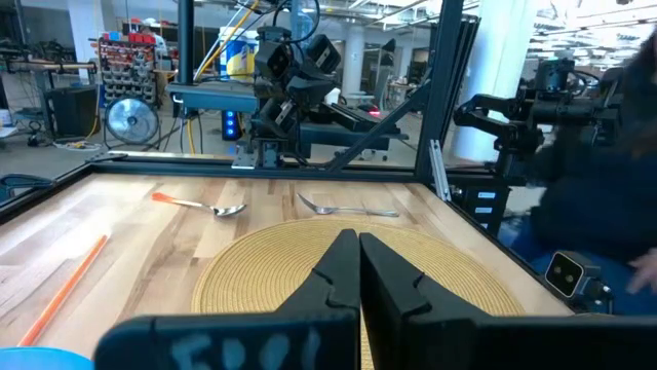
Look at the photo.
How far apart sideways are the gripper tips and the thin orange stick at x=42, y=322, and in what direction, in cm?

Estimate: 23.3cm to the left.

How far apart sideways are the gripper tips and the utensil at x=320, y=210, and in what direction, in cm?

Estimate: 2.6cm to the left.

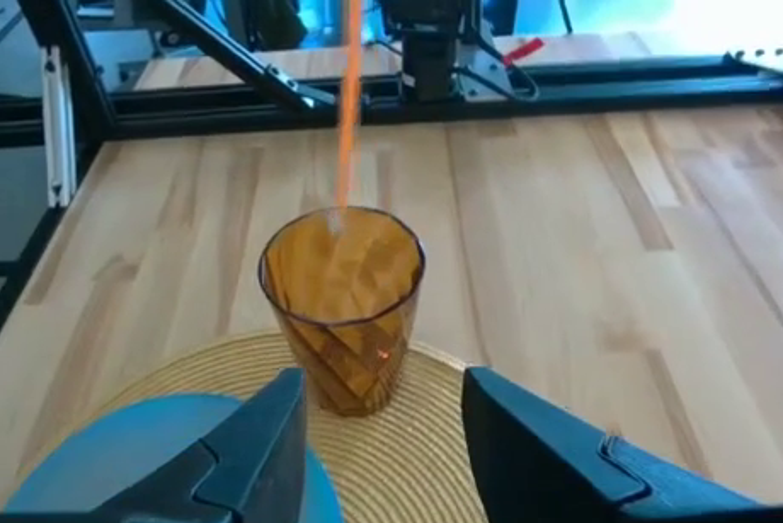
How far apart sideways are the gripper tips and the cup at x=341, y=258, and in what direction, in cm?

Estimate: 1.3cm to the left.

